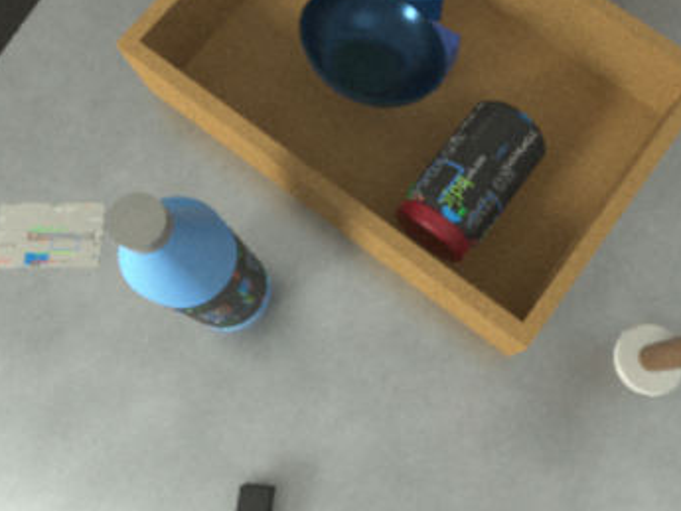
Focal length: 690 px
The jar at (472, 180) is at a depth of 49.6 cm.
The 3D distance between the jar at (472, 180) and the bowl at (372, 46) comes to 14.6 cm.
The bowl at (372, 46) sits 55.3 cm from the camera.
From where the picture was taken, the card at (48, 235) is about 58.4 cm away.
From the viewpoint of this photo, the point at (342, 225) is 54.1 cm away.
